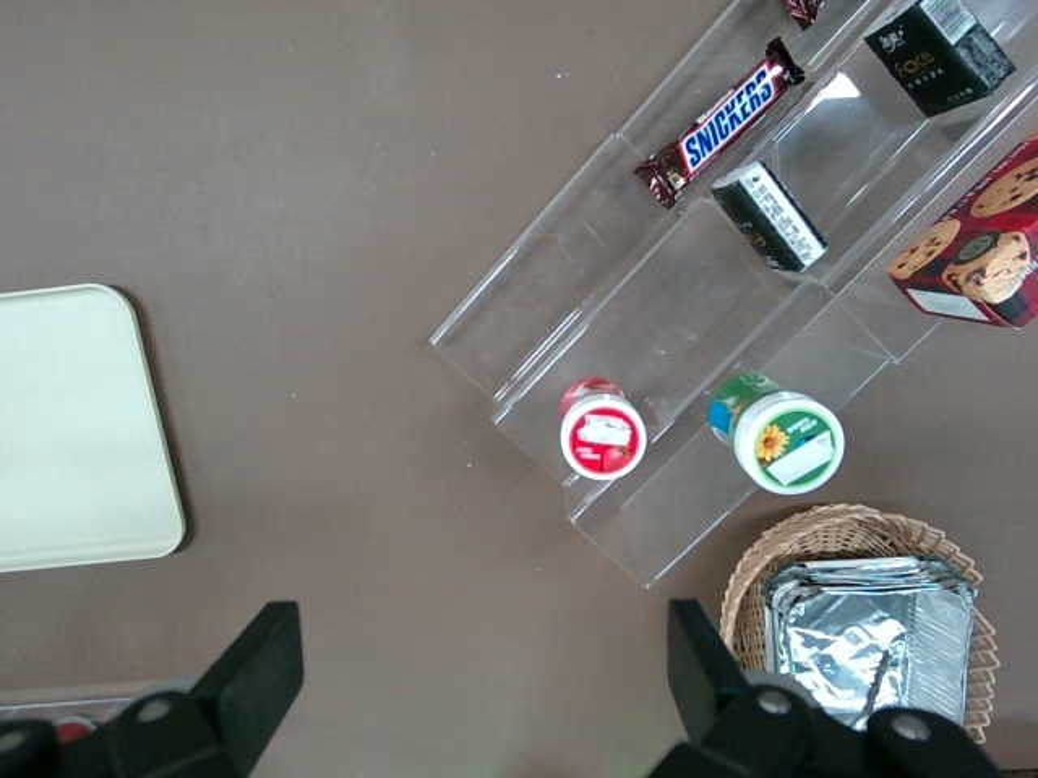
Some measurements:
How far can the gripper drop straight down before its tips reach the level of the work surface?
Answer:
approx. 420 mm
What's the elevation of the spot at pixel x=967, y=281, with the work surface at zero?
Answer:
approx. 227 mm
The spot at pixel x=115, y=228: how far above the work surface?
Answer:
approx. 0 mm
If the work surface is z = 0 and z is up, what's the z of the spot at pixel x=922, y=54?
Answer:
approx. 129 mm
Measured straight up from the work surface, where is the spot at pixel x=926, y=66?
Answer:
approx. 125 mm
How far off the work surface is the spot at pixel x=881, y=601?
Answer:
approx. 72 mm
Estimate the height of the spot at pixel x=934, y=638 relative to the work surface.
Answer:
approx. 74 mm
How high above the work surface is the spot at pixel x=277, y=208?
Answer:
approx. 0 mm
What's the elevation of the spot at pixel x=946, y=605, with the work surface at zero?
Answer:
approx. 73 mm
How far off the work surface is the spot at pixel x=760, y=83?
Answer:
approx. 49 mm
